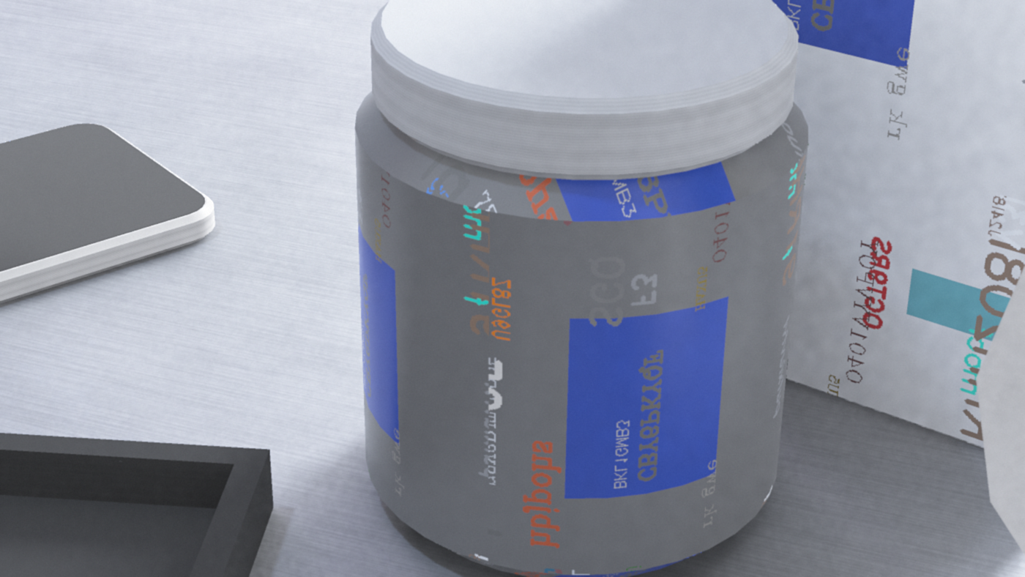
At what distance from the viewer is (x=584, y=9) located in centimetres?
34.1

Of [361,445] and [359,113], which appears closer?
[359,113]

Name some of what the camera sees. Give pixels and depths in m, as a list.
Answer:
- jar (578, 274): 0.315 m

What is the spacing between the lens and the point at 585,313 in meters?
0.319

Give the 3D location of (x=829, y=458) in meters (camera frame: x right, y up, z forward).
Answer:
(0.067, -0.036, 0.391)

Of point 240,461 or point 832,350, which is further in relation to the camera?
point 832,350

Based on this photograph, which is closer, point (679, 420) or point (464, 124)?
point (464, 124)

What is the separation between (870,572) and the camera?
0.357 metres

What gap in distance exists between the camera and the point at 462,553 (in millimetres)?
351

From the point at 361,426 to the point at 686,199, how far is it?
4.54 inches

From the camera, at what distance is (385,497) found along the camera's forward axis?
1.194 feet

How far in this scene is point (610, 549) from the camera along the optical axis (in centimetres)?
34.3

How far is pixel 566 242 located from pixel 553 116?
22 millimetres

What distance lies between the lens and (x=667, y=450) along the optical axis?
0.336 m

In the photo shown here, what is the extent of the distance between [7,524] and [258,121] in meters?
0.204

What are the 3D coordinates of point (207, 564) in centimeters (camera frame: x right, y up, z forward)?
(-5.5, -5.0, 33.4)

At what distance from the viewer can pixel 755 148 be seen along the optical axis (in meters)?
0.325

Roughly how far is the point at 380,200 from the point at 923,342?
0.424 ft
